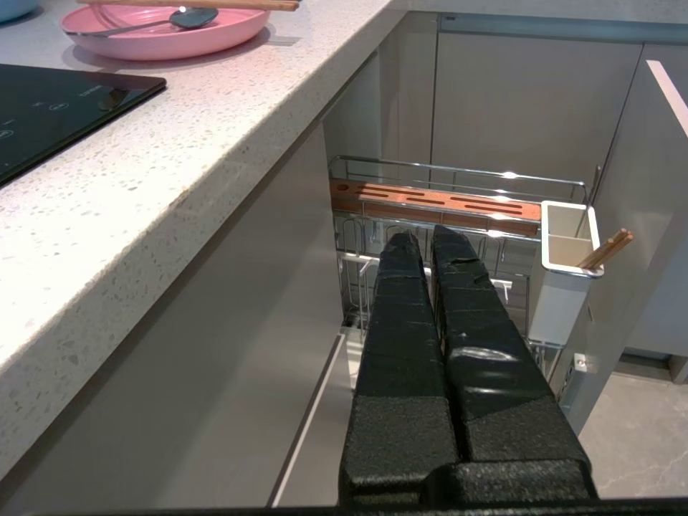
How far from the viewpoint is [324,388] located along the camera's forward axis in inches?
25.39

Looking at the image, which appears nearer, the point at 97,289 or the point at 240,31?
the point at 97,289

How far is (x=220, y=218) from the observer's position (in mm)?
287

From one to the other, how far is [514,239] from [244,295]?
448 mm

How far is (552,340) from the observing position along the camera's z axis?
2.153 feet

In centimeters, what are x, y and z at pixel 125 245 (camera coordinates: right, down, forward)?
(-9.8, -0.5, 21.9)

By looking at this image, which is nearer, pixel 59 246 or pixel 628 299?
pixel 59 246

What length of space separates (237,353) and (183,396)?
7.3 centimetres

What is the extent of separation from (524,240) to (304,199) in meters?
0.362

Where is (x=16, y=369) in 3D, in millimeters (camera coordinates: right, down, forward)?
(-116, 40, 175)

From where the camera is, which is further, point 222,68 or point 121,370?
point 222,68

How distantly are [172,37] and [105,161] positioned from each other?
18.3cm

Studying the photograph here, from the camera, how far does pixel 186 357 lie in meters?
0.309

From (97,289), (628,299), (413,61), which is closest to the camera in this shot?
(97,289)

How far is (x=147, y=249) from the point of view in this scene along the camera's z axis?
23.0cm

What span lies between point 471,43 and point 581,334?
480 millimetres

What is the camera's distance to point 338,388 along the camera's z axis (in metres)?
0.704

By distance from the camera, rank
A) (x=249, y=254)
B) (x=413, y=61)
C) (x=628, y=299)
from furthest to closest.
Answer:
(x=413, y=61), (x=628, y=299), (x=249, y=254)

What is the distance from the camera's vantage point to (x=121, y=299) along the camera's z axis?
21.9cm

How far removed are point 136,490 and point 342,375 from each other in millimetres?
448

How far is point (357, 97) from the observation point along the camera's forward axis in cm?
74.3

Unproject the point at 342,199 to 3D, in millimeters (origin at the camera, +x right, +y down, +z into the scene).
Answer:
(-3, -89, 722)

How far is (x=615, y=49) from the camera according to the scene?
0.663 metres
